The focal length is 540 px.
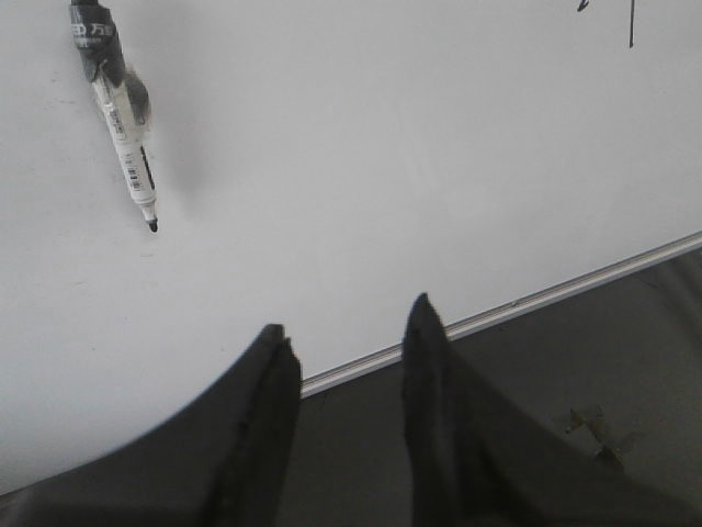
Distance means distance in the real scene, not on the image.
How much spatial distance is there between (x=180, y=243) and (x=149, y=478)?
0.323 metres

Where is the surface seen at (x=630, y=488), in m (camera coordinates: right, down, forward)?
(0.033, 0.029, 0.063)

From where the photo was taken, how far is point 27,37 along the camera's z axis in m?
0.293

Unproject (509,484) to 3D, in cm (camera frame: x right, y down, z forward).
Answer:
(1.9, 2.9, 6.4)

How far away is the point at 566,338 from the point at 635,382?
0.508ft

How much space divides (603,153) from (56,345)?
1.415 feet

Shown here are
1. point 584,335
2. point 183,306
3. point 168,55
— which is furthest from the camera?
point 584,335

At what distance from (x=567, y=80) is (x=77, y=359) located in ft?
1.327

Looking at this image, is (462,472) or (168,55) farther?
(168,55)

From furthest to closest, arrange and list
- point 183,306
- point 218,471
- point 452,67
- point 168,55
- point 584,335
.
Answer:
point 584,335 → point 183,306 → point 452,67 → point 168,55 → point 218,471

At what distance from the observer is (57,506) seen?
54mm

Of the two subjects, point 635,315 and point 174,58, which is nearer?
point 174,58

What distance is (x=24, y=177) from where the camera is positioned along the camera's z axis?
324 mm

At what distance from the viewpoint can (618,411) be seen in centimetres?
110.1

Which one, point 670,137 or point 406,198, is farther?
point 670,137

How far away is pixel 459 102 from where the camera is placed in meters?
0.376

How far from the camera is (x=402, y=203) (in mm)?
400

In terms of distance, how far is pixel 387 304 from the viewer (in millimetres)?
440

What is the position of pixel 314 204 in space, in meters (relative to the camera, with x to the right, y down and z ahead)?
(-0.027, -0.024, 0.382)

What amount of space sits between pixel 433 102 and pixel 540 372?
929mm

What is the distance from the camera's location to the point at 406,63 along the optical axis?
354 millimetres

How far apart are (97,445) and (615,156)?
1.543 feet

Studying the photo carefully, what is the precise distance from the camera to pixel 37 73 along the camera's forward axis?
30.2 cm
